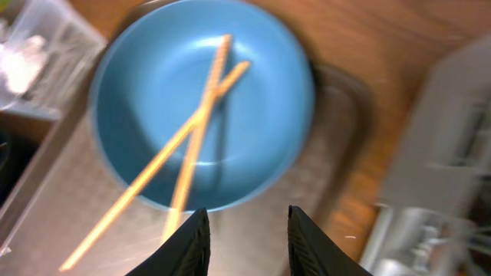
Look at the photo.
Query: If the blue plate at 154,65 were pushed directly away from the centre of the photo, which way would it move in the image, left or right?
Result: Left.
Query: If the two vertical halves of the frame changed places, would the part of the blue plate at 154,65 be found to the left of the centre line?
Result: No.
